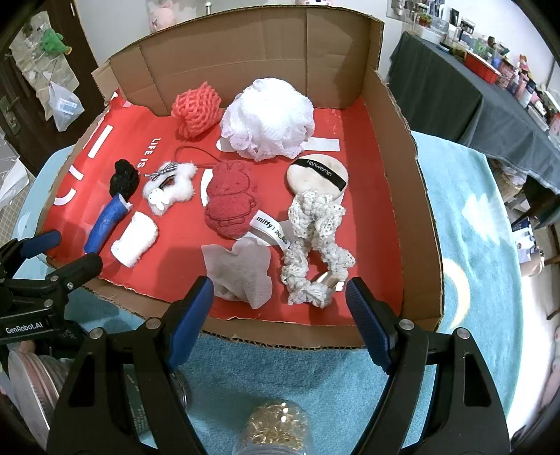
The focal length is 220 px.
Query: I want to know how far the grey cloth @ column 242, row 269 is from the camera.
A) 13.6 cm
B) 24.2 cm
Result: A
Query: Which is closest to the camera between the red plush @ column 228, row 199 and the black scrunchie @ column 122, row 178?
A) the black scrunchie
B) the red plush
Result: B
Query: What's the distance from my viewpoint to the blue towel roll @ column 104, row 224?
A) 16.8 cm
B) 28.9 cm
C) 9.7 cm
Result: A
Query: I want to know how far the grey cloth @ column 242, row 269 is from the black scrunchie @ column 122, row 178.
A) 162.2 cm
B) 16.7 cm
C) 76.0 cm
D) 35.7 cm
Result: B
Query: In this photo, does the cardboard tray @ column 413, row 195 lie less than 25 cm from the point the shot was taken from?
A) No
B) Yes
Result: B
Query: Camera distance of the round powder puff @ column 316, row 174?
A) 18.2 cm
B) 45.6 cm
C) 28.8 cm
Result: A
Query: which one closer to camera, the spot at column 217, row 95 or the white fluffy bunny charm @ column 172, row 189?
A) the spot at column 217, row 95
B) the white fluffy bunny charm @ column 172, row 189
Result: B
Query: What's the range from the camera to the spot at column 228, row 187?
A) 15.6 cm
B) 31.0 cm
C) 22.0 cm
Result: A
